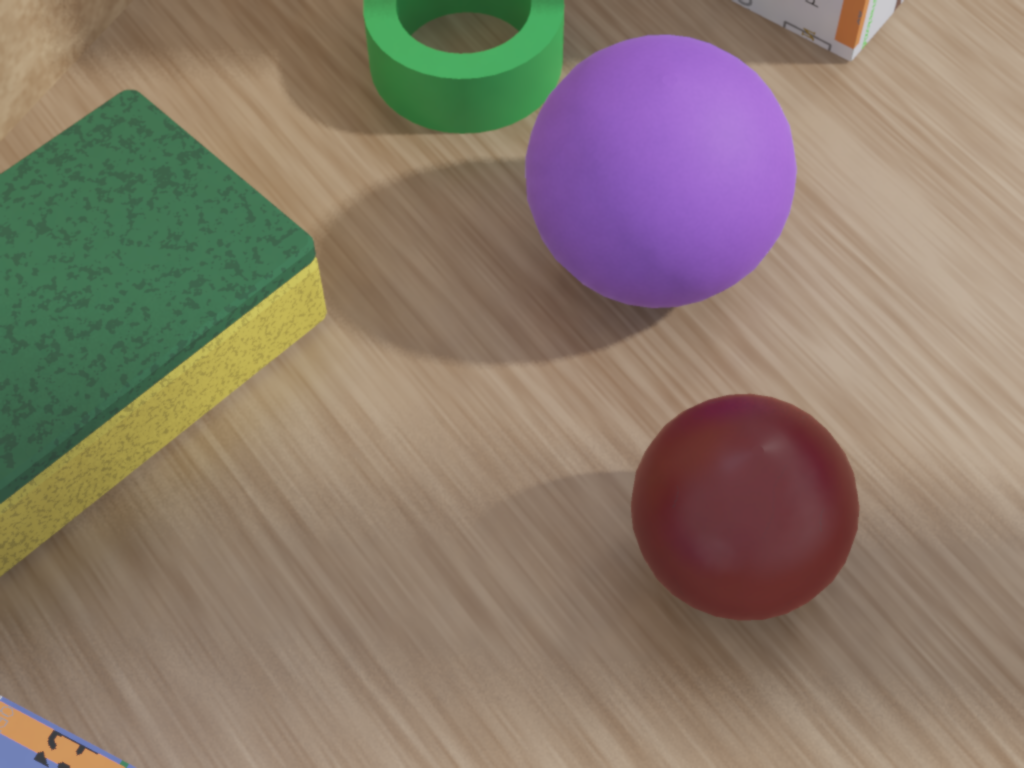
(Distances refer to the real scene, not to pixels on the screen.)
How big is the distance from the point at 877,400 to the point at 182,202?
0.153 meters

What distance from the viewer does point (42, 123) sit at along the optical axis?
0.387 meters

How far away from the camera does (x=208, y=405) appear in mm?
340

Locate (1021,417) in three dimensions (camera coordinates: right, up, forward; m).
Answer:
(0.108, -0.007, 0.342)

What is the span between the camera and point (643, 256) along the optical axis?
0.321 m

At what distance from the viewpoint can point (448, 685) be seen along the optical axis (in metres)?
0.311

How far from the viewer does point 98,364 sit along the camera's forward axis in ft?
1.040

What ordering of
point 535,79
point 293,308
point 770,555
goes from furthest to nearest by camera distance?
point 535,79, point 293,308, point 770,555

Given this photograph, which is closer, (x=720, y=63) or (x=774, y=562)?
(x=774, y=562)

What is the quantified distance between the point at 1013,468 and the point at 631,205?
98mm

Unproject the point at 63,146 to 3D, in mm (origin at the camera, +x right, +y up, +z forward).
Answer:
(-96, 51, 346)

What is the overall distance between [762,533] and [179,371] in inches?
4.77

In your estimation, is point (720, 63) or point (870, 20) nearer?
point (720, 63)

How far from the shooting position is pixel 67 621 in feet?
1.046

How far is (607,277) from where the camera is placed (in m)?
0.329

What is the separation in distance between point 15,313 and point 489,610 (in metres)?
0.112

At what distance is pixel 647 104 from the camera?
0.315 meters

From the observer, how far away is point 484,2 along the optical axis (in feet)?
1.317

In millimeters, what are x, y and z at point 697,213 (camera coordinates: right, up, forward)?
(36, 33, 315)

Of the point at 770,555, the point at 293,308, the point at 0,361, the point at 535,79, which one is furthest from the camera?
the point at 535,79

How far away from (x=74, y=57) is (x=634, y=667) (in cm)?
20.6

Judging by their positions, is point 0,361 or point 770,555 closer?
point 770,555

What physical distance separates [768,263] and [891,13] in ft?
0.276
